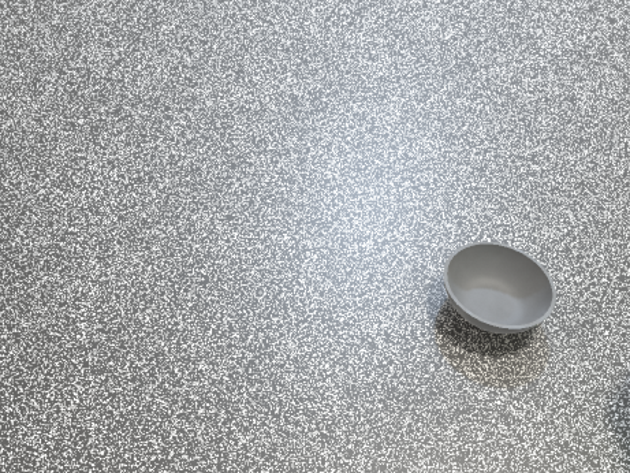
Distance, the bowl at (x=499, y=287) to the spot at (x=481, y=311)? 32 millimeters.
Depth comparison between the spot at (x=503, y=136) and the bowl at (x=499, y=287): which is farther? The spot at (x=503, y=136).
Next: the spot at (x=71, y=321) or the spot at (x=67, y=204), which is closer to the camera? The spot at (x=71, y=321).
Check whether the spot at (x=481, y=311) lies at a greater depth than the spot at (x=588, y=38). No.
Need depth of the spot at (x=448, y=279) from the camera. 583 millimeters.
How far would I have to move to get from the spot at (x=351, y=365) to the spot at (x=71, y=321) in a straight line? 205 millimeters.
